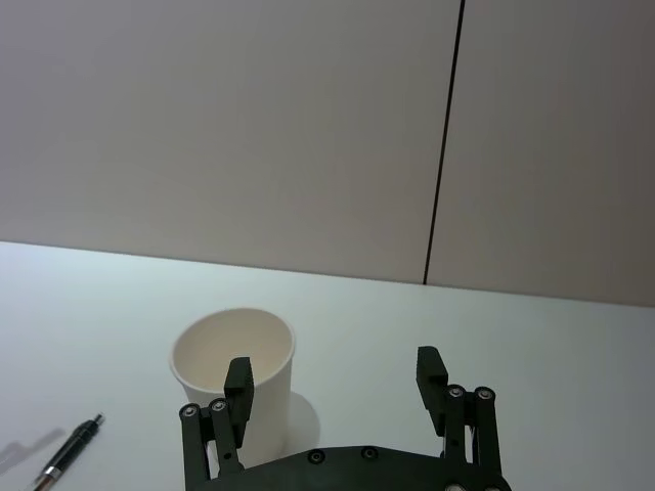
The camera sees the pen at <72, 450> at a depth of thirty-four centimetres.
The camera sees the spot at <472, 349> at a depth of forty-six centimetres.
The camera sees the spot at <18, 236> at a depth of sixty-eight centimetres.
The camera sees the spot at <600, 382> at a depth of forty-two centimetres.
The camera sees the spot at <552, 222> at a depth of fifty-three centimetres.
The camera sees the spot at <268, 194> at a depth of fifty-eight centimetres.
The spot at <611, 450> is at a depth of thirty-six centimetres.
